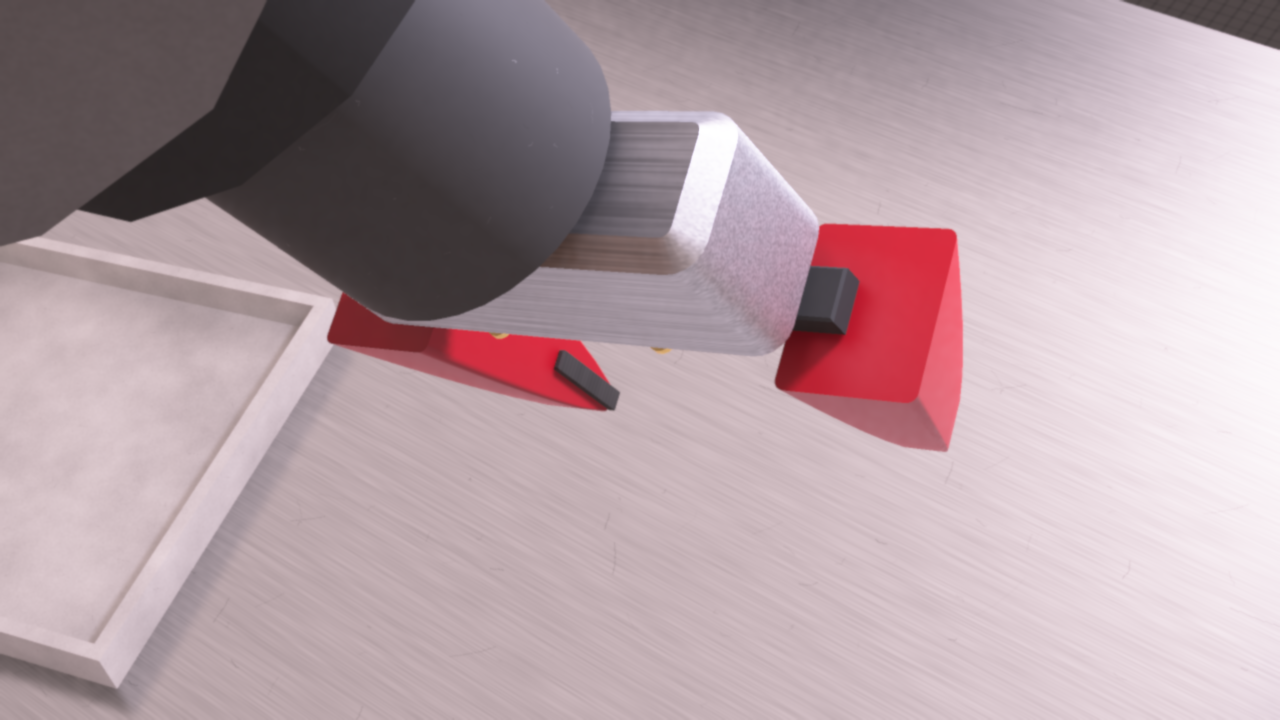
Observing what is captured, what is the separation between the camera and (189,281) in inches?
31.66

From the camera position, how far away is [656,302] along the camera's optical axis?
260 mm

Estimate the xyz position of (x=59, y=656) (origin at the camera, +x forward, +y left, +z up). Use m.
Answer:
(0.679, 0.228, -0.116)

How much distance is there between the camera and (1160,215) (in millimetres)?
790

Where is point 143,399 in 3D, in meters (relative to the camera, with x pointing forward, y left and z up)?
(0.780, 0.224, -0.018)

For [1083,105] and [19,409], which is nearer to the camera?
[19,409]

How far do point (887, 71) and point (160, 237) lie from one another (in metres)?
0.373

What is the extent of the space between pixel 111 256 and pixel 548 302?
23.41 inches

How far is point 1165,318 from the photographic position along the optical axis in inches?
29.49

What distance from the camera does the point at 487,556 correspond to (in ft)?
2.313

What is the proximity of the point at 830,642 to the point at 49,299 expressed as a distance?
418mm

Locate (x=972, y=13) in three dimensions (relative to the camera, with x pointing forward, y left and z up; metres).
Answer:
(0.901, -0.173, 0.180)

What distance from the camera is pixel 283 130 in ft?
0.650

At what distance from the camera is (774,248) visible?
0.263m

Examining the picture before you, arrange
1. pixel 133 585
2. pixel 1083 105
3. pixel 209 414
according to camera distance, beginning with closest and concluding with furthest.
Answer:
pixel 133 585
pixel 209 414
pixel 1083 105

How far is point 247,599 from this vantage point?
0.704 metres

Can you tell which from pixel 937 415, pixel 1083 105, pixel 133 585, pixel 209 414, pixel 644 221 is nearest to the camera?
pixel 644 221

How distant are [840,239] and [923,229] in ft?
0.047

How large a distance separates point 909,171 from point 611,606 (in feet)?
0.903

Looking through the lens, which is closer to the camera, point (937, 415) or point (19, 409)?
point (937, 415)

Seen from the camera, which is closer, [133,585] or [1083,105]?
[133,585]

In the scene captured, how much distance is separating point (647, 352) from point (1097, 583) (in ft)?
0.724

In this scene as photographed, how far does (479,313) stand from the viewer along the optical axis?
11.47 inches
